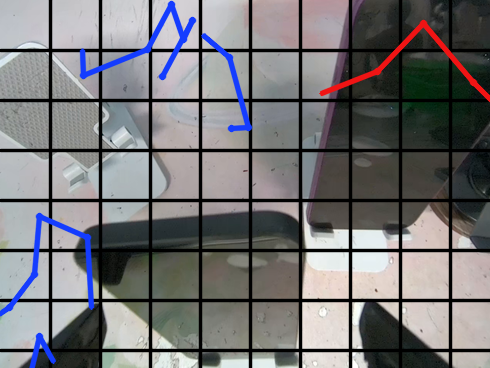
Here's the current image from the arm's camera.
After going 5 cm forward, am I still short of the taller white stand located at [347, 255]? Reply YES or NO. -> YES.
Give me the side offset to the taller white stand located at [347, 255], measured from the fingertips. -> 9.5 cm right.
